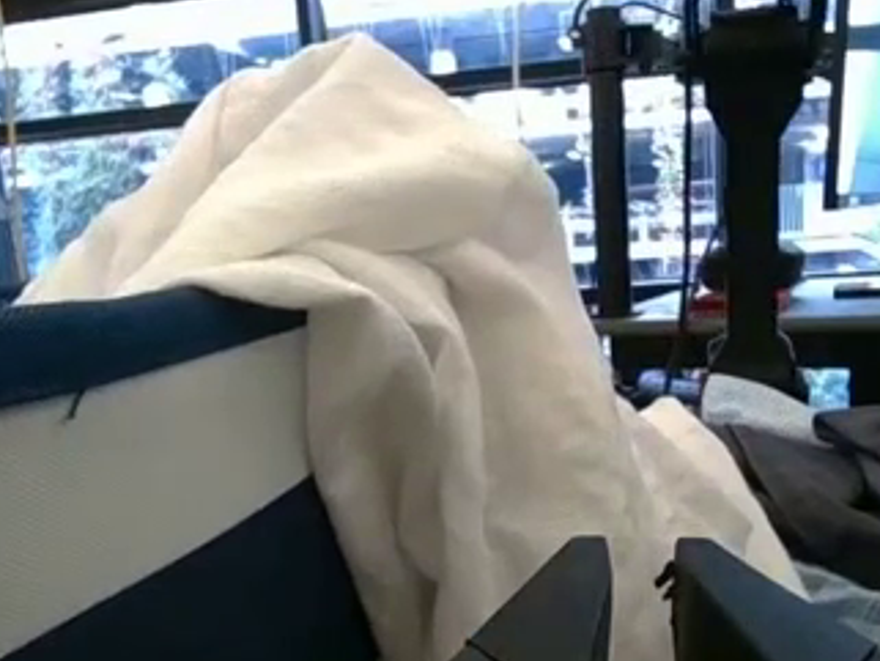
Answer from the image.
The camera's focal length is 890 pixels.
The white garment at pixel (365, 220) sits 3 in from the gripper's fingertips.
